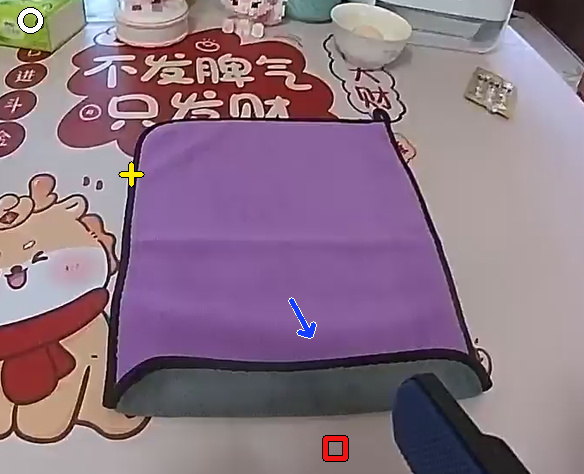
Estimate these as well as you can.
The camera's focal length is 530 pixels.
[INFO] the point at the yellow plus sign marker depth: 50 cm
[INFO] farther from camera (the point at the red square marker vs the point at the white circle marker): the point at the white circle marker
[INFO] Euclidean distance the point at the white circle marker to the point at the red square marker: 63 cm
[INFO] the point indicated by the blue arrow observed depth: 41 cm
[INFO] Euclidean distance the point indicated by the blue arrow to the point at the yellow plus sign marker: 24 cm
